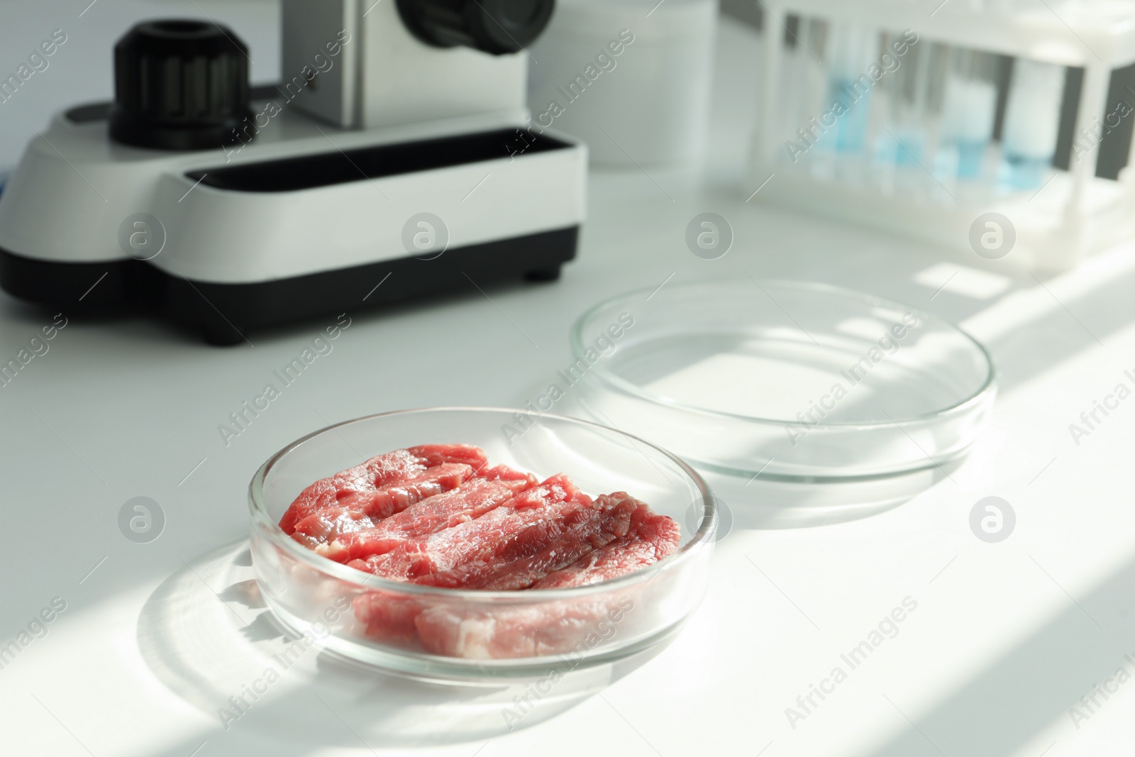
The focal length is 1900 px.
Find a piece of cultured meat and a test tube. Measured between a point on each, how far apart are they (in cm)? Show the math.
Piece of cultured meat: pixel (488, 533), depth ≈ 39.2 cm
Test tube: pixel (911, 119), depth ≈ 59.5 cm
Offset in the image plane ≈ 16.8 cm
Depth offset = 59.5 − 39.2 = 20.3 cm
Total distance = √(offset in the image plane² + depth offset²) = √(16.8² + 20.3²) = 26.4 cm
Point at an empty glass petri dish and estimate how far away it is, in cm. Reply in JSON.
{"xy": [786, 391], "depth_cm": 48.8}
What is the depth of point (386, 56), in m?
0.51
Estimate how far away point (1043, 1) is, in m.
0.57
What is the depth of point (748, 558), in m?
0.41
